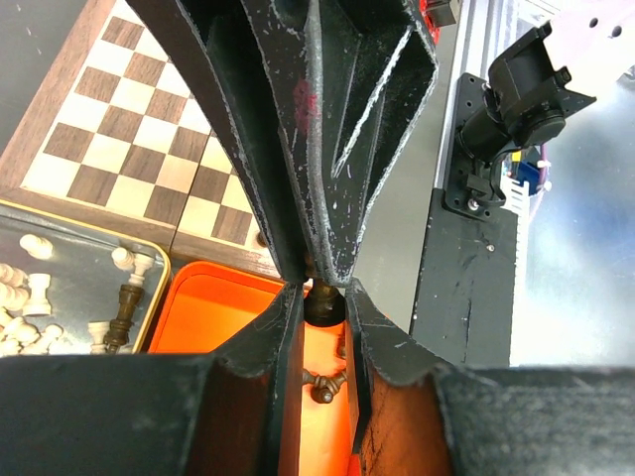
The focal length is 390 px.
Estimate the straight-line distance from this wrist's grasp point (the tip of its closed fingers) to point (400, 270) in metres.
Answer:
0.265

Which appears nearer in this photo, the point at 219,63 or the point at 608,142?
the point at 219,63

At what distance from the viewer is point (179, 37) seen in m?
0.096

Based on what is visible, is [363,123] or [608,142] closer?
[363,123]

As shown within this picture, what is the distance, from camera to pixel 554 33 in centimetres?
32.3

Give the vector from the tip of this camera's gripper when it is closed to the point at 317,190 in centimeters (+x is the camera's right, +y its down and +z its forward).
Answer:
(-0.2, -3.2, -4.5)

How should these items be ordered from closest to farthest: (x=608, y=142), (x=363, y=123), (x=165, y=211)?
(x=363, y=123)
(x=165, y=211)
(x=608, y=142)

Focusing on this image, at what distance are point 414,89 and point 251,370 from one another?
0.100 m

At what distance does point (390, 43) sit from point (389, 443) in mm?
97

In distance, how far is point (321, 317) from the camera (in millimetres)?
130

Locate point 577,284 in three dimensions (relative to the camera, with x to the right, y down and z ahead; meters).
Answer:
(0.307, 0.055, 0.461)

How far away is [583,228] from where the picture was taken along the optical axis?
490 millimetres

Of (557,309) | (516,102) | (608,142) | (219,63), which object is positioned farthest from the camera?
(608,142)

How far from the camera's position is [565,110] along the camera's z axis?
13.69 inches

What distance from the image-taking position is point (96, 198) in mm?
312

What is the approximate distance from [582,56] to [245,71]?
32.0cm

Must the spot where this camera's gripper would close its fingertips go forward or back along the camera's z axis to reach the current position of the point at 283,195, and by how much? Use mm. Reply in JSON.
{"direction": "back", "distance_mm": 32}

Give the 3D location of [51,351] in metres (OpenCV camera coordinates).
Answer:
(-0.205, 0.086, 0.290)

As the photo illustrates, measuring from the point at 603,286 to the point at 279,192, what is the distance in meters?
0.511

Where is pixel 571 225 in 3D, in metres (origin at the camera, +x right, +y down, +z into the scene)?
(0.314, -0.016, 0.485)

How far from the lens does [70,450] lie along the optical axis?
0.030 m

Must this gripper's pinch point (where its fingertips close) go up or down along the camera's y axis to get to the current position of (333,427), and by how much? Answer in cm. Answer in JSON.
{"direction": "down", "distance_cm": 14.6}

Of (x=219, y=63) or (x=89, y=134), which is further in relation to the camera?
(x=89, y=134)

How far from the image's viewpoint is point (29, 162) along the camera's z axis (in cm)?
30.6

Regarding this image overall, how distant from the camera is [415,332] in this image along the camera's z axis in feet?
1.264

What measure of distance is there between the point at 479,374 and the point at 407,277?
37.7 cm

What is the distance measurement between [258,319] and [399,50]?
3.26 inches
